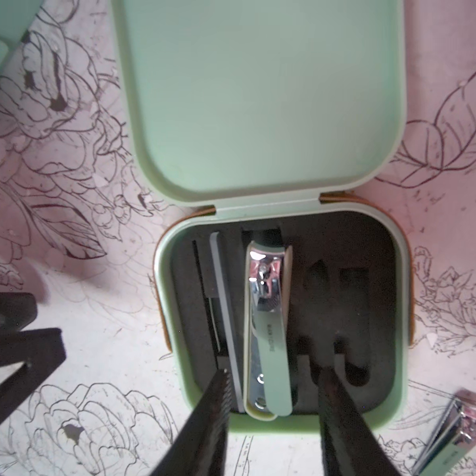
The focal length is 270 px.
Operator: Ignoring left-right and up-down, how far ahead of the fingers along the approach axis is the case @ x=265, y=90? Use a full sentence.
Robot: In the gripper's forward direction, the gap from the tips to the case @ x=265, y=90 measures 2.1 in.
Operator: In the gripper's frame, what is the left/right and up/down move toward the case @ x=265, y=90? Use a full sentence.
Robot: To center the case @ x=265, y=90 on the tool axis, the gripper moves 0.2 in left and 3.4 in up.
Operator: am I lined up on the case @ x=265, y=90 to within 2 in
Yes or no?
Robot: no
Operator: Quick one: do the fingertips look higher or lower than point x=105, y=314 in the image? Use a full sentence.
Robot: The fingertips are lower in the image.
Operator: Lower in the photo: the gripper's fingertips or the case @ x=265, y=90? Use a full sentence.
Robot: The gripper's fingertips are lower in the photo.
